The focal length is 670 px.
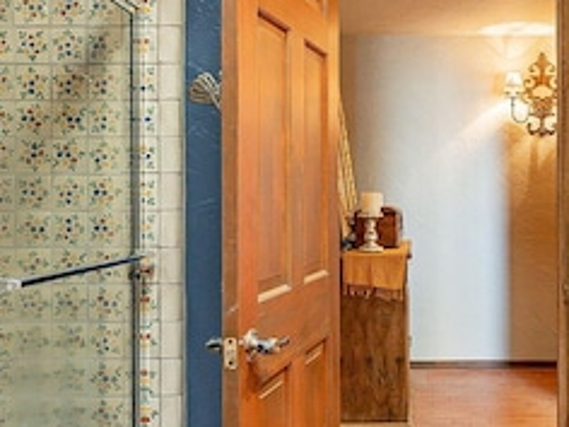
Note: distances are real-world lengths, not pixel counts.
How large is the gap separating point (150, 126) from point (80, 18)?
1.19ft

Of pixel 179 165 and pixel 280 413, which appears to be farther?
pixel 179 165

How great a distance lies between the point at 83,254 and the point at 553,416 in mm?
2594

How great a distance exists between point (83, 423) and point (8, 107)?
91 cm

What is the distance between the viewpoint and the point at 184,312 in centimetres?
206

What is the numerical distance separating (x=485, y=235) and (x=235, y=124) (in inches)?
141

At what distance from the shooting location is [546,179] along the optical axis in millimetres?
4439

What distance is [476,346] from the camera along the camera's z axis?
455 centimetres

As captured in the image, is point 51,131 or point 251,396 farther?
point 51,131

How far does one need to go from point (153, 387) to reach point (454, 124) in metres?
3.12

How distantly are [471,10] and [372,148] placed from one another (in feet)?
3.86

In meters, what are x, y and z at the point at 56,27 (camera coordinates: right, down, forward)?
(-0.62, -0.53, 2.05)

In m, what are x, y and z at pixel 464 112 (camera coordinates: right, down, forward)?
(1.27, -0.71, 4.52)

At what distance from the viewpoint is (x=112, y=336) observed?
2.09m

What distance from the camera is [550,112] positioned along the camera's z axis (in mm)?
4273

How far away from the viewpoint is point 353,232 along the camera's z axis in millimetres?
3612

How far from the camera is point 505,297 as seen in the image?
177 inches

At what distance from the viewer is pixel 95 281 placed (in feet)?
6.68

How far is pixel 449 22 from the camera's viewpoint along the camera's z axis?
4.23 m

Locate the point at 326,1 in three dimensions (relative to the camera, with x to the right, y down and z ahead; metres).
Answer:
(0.13, -0.57, 1.81)

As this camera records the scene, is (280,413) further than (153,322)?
No
